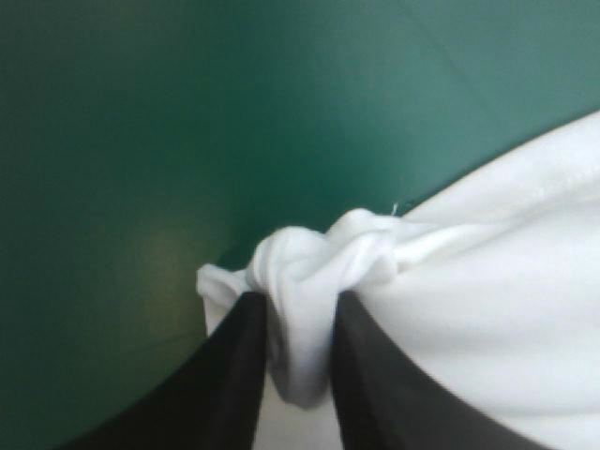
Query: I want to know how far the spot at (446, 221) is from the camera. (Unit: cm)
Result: Approx. 14.4 centimetres
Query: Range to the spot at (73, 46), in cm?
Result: Approx. 16.2 centimetres
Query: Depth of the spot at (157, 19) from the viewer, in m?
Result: Approx. 0.158 metres
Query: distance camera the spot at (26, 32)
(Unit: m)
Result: Approx. 0.164 metres
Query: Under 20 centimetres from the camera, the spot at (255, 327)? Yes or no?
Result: Yes
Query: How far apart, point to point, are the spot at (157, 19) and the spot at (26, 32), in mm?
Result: Approx. 48 millimetres
